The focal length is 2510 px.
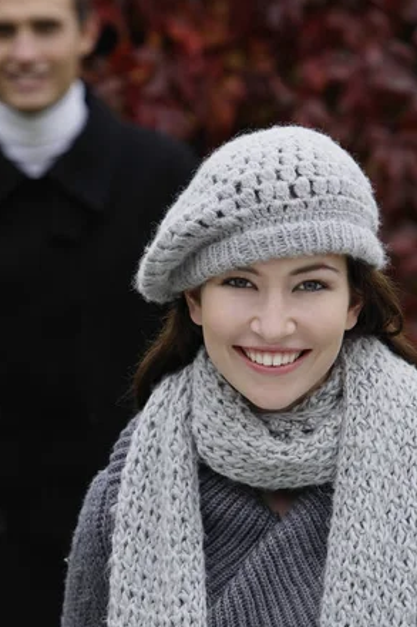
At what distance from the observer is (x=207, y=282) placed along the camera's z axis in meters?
3.88

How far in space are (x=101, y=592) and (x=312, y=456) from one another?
48 cm

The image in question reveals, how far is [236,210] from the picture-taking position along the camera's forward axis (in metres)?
3.69

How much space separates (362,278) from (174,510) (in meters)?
0.47

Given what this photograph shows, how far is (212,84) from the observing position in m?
6.99

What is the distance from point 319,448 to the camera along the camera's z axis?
384cm

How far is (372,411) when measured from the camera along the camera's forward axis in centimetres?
388

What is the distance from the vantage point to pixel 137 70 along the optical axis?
7.00 meters

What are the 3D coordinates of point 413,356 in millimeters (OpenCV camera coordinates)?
(344, 73, 4208)

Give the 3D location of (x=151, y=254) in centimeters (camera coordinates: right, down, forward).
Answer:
(-9, -9, 393)

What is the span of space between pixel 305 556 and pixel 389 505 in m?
0.18

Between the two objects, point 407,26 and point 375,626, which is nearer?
point 375,626

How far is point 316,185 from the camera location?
12.1 feet

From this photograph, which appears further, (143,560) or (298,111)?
(298,111)

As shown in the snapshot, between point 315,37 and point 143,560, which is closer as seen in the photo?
point 143,560

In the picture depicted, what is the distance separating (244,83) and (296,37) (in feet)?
0.71

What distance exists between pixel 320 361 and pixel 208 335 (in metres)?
0.18

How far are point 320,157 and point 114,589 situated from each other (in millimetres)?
756

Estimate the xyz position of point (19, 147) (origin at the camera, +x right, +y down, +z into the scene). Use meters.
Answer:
(-0.48, -0.42, 6.36)

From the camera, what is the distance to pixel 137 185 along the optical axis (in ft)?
20.8

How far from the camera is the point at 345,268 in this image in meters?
3.85
